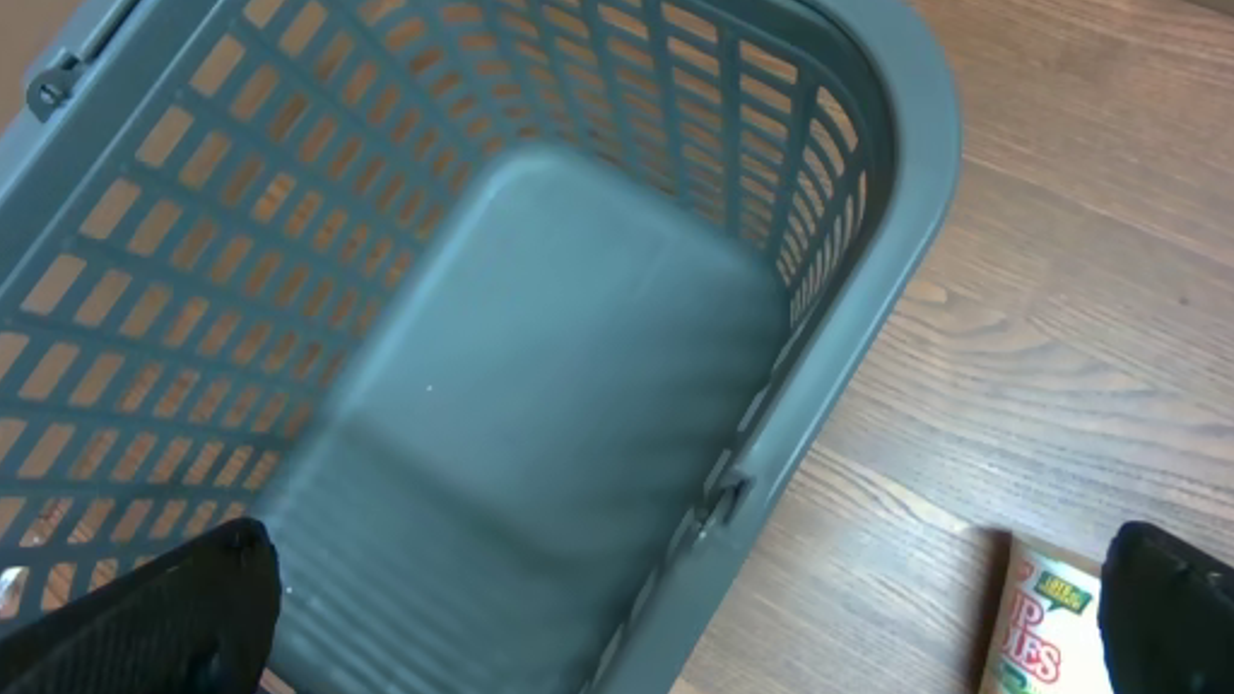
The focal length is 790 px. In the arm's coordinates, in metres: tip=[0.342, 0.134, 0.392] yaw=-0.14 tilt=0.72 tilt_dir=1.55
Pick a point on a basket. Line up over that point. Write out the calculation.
Basket: pixel (372, 20)
Going straight down, the gripper lands at: (717, 528)
Offset right in the image ≈ -0.167 m
Offset up in the image ≈ 0.224 m
Image right, in the arm's axes = (cos(yaw), sin(yaw)) = (cos(-0.14), sin(-0.14)) = (0.990, -0.140)
Image up, in the arm's axes = (-sin(yaw), cos(yaw)) = (0.140, 0.990)
Move = offset right · image right + offset up · image up = -0.167 · (0.990, -0.140) + 0.224 · (0.140, 0.990) = (-0.134, 0.245) m
Target = tip + move = (0.342, 0.134) + (-0.134, 0.245) = (0.208, 0.379) m
Length of the move = √((-0.134)² + 0.245²) = 0.279 m
Lined up to begin with (within 0.02 m)? 0.279 ≥ 0.02, so no
